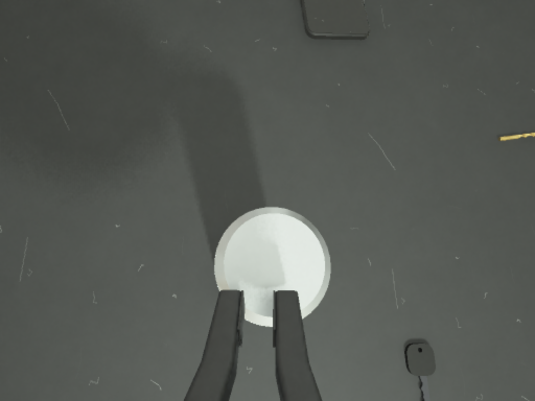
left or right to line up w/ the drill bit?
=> right
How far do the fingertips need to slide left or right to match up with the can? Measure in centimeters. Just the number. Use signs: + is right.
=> +0.6
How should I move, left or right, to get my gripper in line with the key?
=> right
